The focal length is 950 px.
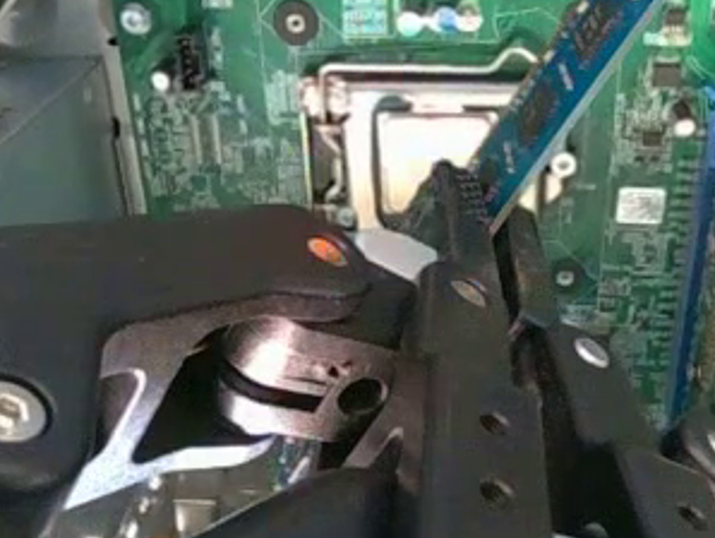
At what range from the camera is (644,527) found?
0.091 metres

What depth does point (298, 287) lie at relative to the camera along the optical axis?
110 mm

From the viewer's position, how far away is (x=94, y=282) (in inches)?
3.67

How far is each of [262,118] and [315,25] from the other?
0.103 feet

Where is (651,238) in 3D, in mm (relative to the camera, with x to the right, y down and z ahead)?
(85, -9, 272)

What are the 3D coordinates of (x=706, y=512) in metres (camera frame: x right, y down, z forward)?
(0.037, 0.026, 0.097)

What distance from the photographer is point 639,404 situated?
0.396ft

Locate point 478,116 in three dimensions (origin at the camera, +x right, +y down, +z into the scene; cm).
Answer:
(3.3, -4.1, 25.5)

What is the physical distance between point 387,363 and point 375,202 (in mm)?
155

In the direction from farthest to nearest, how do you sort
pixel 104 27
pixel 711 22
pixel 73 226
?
pixel 104 27 → pixel 711 22 → pixel 73 226

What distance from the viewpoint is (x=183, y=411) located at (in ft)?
0.370

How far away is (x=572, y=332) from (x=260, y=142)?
15.9cm

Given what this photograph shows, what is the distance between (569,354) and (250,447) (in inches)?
1.73

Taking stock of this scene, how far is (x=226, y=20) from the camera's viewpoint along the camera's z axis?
0.258 meters

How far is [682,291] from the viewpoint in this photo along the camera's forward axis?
27.4 cm

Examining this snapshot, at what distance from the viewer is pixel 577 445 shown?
4.30 inches

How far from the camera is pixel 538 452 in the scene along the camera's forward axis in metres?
0.095

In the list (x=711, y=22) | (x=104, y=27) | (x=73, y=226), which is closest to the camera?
(x=73, y=226)

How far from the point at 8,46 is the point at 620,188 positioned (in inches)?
7.08

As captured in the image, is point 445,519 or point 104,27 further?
point 104,27

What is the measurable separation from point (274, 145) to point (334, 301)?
166 mm

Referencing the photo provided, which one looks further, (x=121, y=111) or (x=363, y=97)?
(x=121, y=111)

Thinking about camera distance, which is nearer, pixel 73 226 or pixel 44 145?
pixel 73 226
